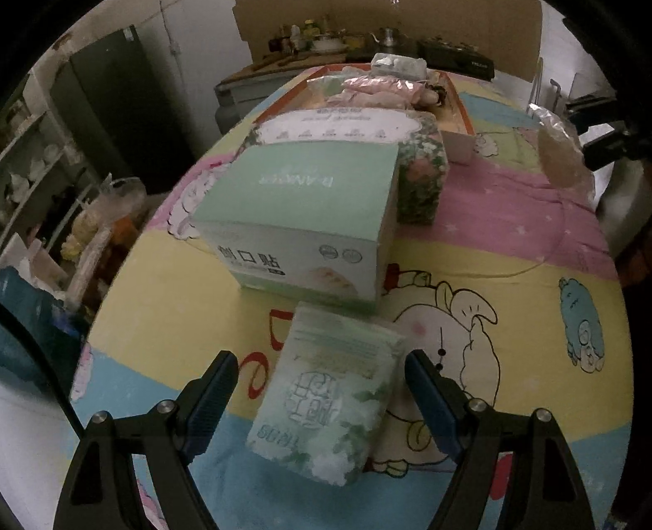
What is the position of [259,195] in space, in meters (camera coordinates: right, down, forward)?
(-0.029, -0.031, 0.107)

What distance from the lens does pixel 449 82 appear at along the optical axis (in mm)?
290

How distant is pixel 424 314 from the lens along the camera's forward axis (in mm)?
134

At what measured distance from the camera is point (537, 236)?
0.153 metres

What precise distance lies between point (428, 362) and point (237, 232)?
0.326 feet

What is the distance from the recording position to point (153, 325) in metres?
0.153

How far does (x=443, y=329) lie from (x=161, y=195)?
3.223ft

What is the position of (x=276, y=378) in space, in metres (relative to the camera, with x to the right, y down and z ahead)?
(-0.021, 0.049, 0.100)

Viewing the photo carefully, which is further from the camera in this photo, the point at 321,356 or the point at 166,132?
the point at 166,132

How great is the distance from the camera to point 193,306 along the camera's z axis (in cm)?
15.8

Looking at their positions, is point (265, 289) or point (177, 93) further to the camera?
point (177, 93)

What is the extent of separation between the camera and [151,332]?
150 millimetres

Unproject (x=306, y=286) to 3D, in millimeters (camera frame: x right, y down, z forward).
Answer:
(-10, 11, 128)

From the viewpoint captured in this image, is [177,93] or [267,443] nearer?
[267,443]

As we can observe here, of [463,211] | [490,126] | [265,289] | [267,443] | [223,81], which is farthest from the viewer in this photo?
[223,81]

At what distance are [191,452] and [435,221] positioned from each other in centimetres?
18.9

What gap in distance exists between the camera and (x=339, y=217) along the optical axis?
0.092 meters

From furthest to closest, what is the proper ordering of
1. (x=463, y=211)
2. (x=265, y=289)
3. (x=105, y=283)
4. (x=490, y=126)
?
1. (x=105, y=283)
2. (x=490, y=126)
3. (x=463, y=211)
4. (x=265, y=289)

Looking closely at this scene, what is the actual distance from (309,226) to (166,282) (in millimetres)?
147

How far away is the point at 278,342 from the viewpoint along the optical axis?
0.136 m

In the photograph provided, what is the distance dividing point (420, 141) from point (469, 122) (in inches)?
4.89

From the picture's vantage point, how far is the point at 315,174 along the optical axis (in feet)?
0.356

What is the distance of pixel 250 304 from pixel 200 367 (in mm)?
51
